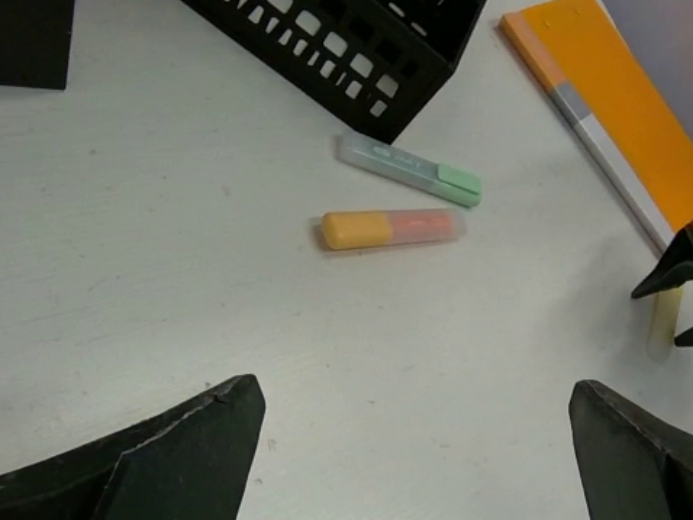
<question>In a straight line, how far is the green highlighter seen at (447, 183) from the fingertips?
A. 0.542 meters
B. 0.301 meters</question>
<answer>B</answer>
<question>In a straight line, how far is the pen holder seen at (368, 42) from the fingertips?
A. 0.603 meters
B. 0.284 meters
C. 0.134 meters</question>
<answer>B</answer>
